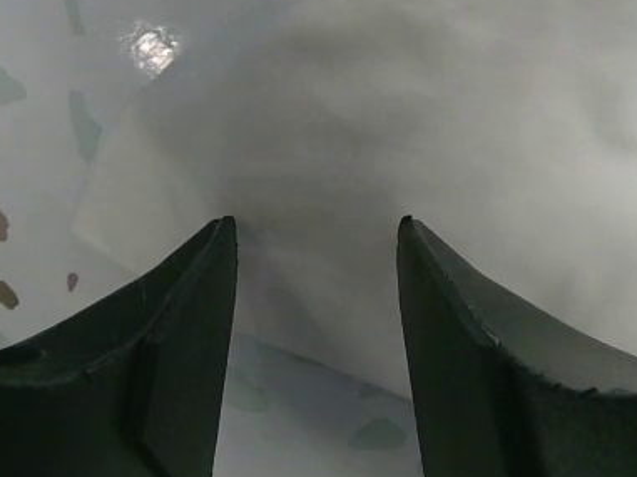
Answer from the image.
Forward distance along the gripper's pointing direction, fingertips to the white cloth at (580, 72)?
0.9 inches
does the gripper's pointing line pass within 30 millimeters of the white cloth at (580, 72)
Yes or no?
no
